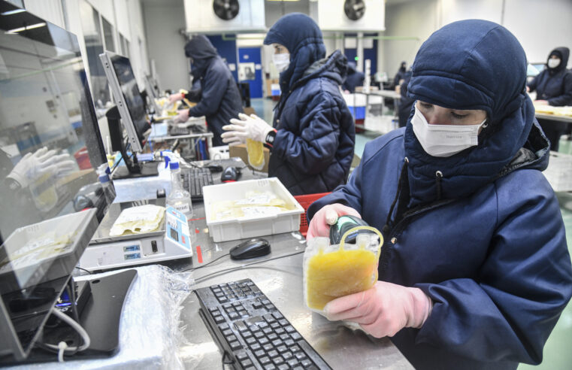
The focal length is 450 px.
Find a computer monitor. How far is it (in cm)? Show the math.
Pixel: (126, 116)
Endpoints: (116, 54), (137, 176)
Apparent size = √((137 - 116)² + (176 - 54)²) = 124 px
Physical size ≈ 42.0 cm
Distance from the camera = focal length × physical size / apparent size = 450 × 42.0 / 124 = 152.4 cm
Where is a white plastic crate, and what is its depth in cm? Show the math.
Pixel: (247, 222)
Endpoints: (204, 210), (303, 211)
Apparent size = √((303 - 204)² + (211 - 210)²) = 99 px
Physical size ≈ 29.4 cm
Distance from the camera = focal length × physical size / apparent size = 450 × 29.4 / 99 = 133.6 cm
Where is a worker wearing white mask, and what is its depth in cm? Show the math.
Pixel: (303, 112)
Endpoints: (298, 13), (307, 193)
Apparent size = √((307 - 298)² + (193 - 13)²) = 180 px
Physical size ≈ 73.5 cm
Distance from the camera = focal length × physical size / apparent size = 450 × 73.5 / 180 = 183.8 cm
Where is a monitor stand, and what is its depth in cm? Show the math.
Pixel: (92, 320)
Endpoints: (3, 364), (135, 277)
Apparent size = √((135 - 3)² + (364 - 277)²) = 158 px
Physical size ≈ 28.5 cm
Distance from the camera = focal length × physical size / apparent size = 450 × 28.5 / 158 = 81.2 cm
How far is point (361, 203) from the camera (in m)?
1.231
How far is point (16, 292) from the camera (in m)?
0.645
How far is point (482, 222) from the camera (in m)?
0.921
